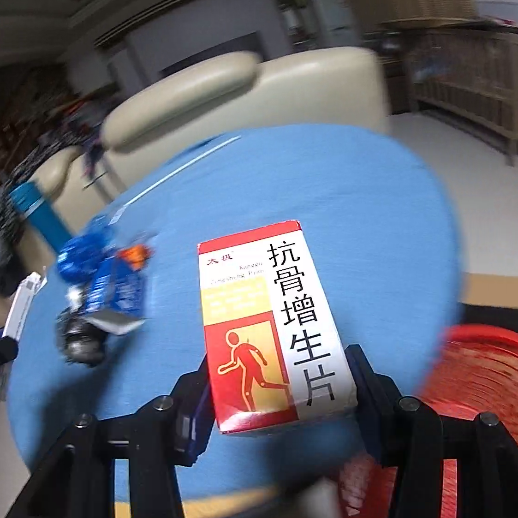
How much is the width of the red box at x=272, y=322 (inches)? Best guess: 1.7 inches.
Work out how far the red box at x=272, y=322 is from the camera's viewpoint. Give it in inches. That's 3.6 inches.
